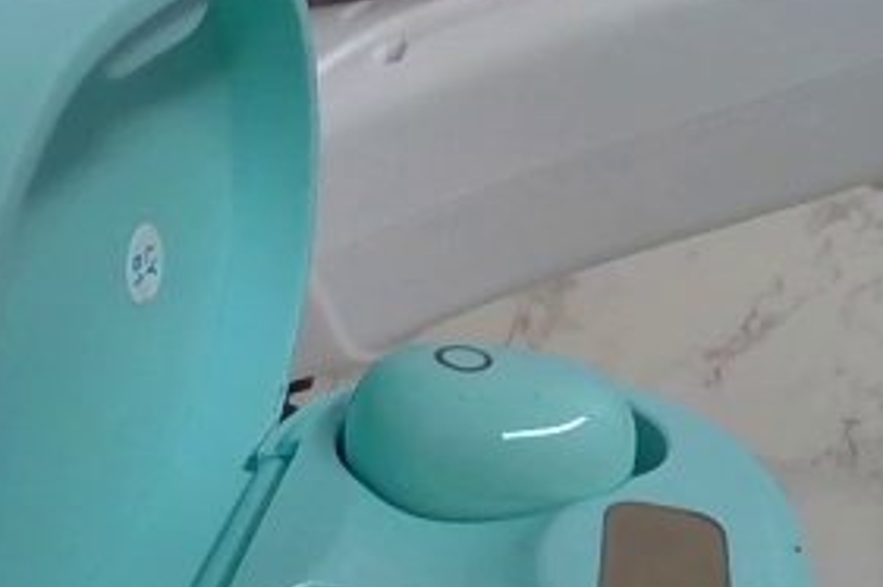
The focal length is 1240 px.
Which way, left or right, would the teal earbud at (460,434) travel in the picture if someone kicked it straight at the lid? Left
Put a dot at the midpoint of the lid and the teal earbud at (460,434): is the teal earbud at (460,434) to the dot's left or right? Right
